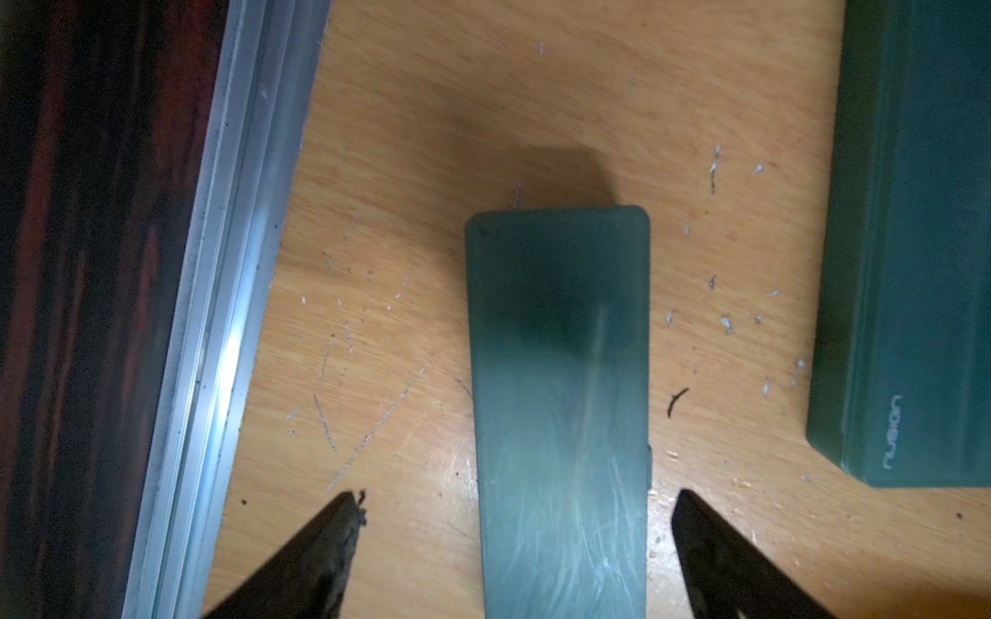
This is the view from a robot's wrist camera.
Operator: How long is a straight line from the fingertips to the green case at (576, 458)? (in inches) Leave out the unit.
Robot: 1.3
